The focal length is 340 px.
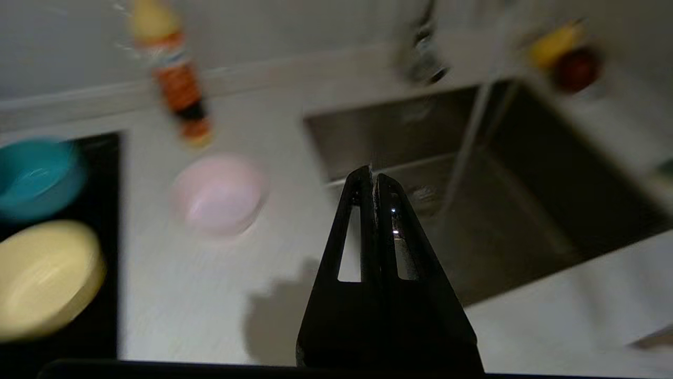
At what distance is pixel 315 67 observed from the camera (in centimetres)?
68.1

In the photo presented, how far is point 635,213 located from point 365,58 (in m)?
0.57

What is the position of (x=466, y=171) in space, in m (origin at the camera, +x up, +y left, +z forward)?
(0.059, -0.329, 0.875)

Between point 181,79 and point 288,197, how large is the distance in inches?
8.63

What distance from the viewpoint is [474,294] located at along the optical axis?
686mm

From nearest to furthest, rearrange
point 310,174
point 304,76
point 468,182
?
1. point 310,174
2. point 304,76
3. point 468,182

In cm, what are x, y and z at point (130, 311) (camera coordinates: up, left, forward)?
(-14.4, 25.4, 41.4)

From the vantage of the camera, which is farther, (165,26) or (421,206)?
(421,206)

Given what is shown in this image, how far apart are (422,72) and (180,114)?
432 mm

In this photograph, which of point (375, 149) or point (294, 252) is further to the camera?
point (375, 149)

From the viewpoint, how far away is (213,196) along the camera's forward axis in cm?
51.2

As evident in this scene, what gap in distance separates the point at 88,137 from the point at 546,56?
2.974ft

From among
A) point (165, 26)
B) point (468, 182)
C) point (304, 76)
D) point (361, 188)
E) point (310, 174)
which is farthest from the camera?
point (468, 182)

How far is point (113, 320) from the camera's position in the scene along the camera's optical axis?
1.320ft

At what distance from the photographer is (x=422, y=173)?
2.814 ft

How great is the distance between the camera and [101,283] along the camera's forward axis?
16.84 inches

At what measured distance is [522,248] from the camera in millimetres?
750

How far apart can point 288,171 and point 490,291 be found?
47.1 cm

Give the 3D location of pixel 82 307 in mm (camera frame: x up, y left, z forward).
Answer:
(-134, 302, 398)

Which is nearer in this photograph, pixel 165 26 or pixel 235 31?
pixel 165 26

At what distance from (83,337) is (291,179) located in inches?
12.87

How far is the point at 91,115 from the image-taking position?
590 millimetres

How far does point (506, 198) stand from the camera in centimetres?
82.9
